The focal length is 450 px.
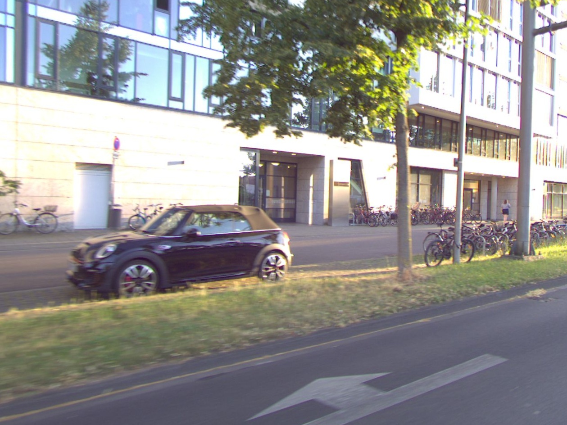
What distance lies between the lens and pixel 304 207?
999 inches

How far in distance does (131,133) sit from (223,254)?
39.0 feet

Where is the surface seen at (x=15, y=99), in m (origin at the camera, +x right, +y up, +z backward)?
(-9.06, 3.71, -15.90)

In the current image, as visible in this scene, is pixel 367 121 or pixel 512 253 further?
pixel 512 253

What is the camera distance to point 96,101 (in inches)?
682

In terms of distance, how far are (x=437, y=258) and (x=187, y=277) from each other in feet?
24.6

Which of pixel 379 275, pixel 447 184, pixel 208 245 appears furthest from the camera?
pixel 447 184

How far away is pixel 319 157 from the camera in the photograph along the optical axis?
79.7 feet

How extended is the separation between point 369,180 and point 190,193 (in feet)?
36.0

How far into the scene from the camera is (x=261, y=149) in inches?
880

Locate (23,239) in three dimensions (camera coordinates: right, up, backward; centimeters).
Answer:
(-791, -79, -1435)

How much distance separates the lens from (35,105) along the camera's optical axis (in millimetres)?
16215

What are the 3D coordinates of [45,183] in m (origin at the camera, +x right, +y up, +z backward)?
(-8.37, 1.01, -16.50)

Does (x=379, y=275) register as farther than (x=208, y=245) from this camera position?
Yes

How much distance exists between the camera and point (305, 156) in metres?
25.3

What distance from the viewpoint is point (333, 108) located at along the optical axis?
9559 mm

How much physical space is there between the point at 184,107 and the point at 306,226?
7.78 m

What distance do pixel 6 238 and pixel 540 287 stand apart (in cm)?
1480

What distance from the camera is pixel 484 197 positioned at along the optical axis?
3709cm

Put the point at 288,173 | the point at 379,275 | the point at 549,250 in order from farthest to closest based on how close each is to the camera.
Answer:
the point at 288,173 → the point at 549,250 → the point at 379,275

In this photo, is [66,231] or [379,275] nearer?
[379,275]

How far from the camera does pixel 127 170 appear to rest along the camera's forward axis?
59.3ft

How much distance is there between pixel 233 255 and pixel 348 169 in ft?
54.9
